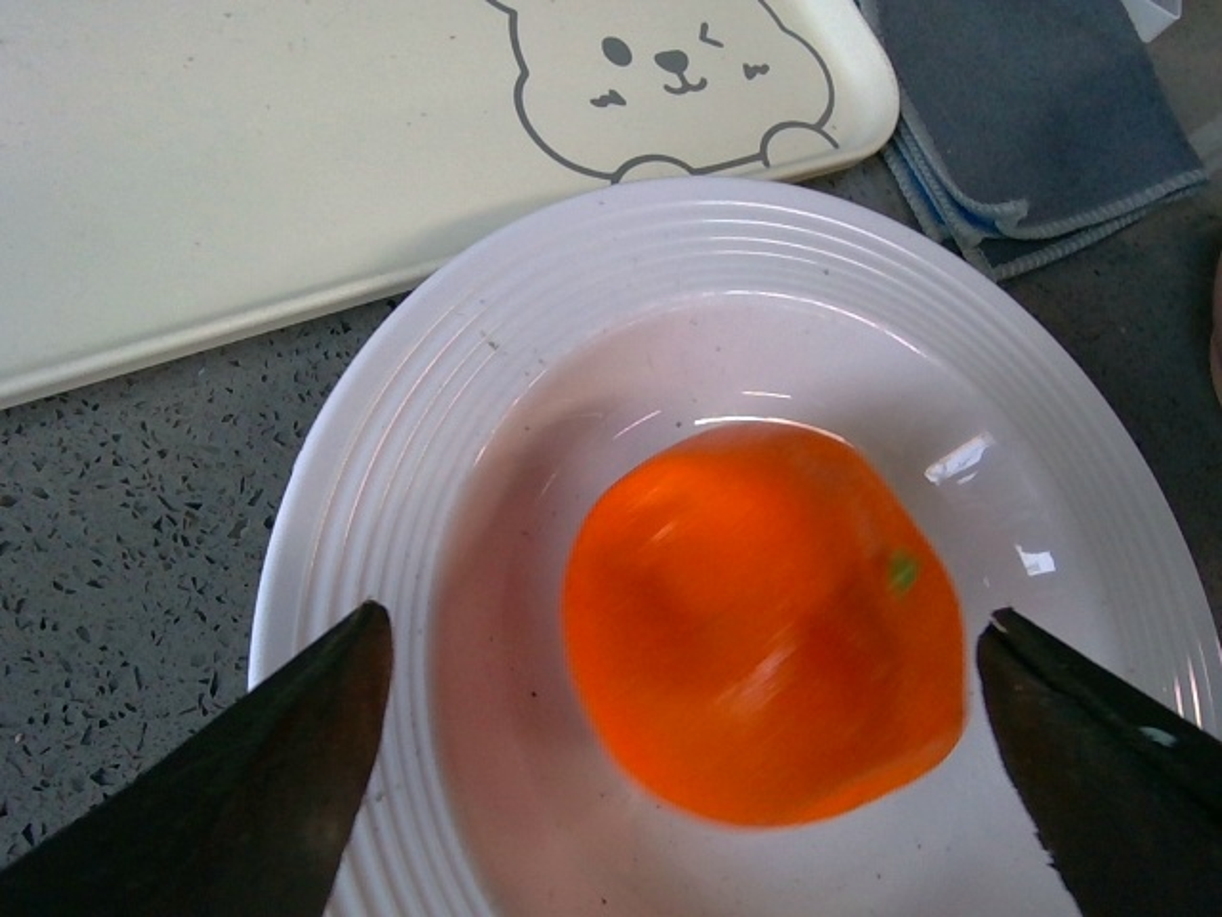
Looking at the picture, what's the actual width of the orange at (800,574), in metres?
0.068 metres wide.
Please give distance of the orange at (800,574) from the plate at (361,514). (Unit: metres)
Close to 0.077 metres.
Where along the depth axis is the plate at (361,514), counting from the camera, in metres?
0.136 metres, roughly.
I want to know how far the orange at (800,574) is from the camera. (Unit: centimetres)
12.4 centimetres, roughly.
